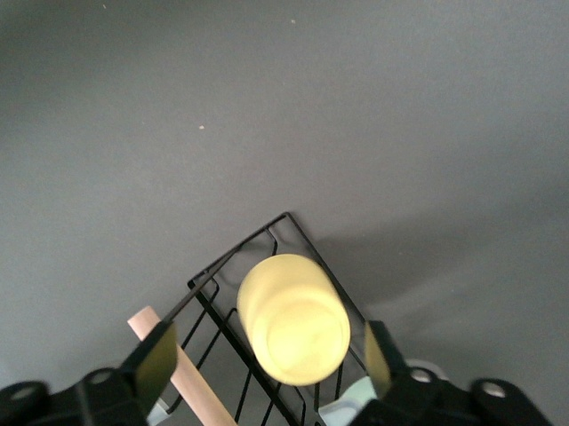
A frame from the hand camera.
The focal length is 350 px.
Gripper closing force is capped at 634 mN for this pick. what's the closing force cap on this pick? 634 mN
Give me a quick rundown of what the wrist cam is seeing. A pale yellow cup-like object sits at a black wire rack or basket on a plain grey surface. A light wooden stick and something pale and whitish are also near the rack. The dark gripper fingers come in from the bottom corners.
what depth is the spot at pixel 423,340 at 34.8 centimeters
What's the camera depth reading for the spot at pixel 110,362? 40.0 centimeters
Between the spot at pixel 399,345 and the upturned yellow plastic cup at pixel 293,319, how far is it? 20.7 centimeters
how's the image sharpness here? A bit soft and grainy
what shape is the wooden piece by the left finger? It's a long, straight stick.
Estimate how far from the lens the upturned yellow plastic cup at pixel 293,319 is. 19.5 centimeters
